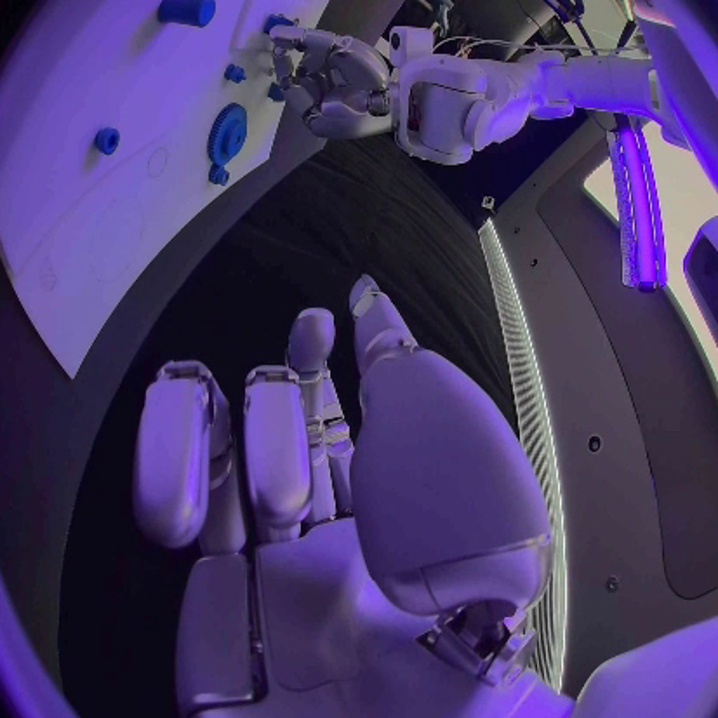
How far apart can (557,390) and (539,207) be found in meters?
1.761

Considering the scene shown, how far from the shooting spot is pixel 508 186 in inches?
92.93

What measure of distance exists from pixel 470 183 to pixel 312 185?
246.4 cm

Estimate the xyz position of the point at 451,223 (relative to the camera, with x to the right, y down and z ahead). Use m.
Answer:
(0.904, -1.102, 2.102)

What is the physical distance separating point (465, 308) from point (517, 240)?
138.0cm

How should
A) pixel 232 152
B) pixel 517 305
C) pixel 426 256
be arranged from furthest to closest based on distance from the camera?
1. pixel 517 305
2. pixel 426 256
3. pixel 232 152

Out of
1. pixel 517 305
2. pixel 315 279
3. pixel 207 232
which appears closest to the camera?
pixel 207 232

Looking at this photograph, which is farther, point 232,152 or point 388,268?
point 388,268

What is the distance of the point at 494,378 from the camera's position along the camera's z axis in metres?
1.286

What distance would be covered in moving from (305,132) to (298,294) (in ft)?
1.275

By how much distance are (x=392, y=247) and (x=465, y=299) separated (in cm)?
62.9

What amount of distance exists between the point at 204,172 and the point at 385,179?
1695 millimetres

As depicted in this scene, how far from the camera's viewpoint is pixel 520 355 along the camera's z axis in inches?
57.64

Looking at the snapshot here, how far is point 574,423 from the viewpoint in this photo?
3.165ft

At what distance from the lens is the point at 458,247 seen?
6.190 ft

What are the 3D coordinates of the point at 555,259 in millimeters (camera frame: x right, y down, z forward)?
(1639, -707, 1494)

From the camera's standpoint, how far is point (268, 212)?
0.792m

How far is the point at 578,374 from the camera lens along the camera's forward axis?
104.9cm

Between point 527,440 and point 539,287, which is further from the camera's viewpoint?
point 539,287

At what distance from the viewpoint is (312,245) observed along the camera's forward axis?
854 mm

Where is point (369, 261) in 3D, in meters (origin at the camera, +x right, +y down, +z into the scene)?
(0.044, -0.347, 1.013)

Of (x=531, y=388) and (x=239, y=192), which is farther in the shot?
(x=531, y=388)

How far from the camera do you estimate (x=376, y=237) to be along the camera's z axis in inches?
44.67
